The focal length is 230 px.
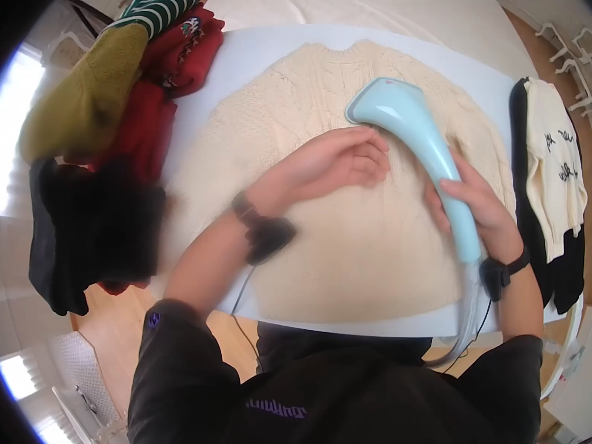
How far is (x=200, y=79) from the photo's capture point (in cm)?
35.2

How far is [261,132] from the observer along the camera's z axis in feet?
1.08

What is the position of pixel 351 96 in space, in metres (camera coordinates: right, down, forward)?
(0.086, -0.207, 0.325)

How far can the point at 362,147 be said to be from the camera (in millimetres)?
304

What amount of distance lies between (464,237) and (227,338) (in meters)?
1.17

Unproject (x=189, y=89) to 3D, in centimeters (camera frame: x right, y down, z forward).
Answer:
(-21.7, -26.2, 36.0)

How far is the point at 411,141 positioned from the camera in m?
0.26

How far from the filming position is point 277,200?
0.929 feet

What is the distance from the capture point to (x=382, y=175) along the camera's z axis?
282mm

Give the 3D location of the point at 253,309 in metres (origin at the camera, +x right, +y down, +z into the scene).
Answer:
(-0.069, 0.137, 0.336)

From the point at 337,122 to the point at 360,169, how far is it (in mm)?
86

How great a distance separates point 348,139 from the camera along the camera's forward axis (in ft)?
0.84

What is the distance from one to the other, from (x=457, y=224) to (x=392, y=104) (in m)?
0.18

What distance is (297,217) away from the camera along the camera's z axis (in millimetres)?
325

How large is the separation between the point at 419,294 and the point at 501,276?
0.444ft

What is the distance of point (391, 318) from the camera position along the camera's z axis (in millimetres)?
306
